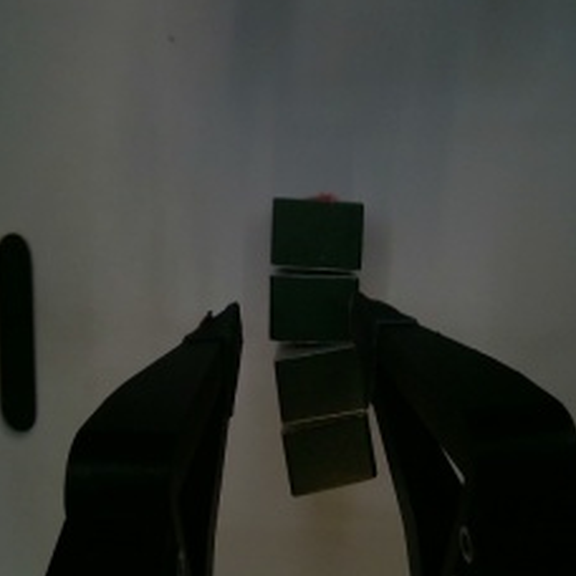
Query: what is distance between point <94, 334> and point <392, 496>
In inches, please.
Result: 6.7 inches
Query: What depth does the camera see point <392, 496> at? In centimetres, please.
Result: 20.3 centimetres
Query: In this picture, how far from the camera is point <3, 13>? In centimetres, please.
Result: 21.0 centimetres
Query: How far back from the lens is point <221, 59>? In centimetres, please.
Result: 20.1 centimetres
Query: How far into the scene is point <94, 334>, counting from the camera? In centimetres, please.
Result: 21.3 centimetres
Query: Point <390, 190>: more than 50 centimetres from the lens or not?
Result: no
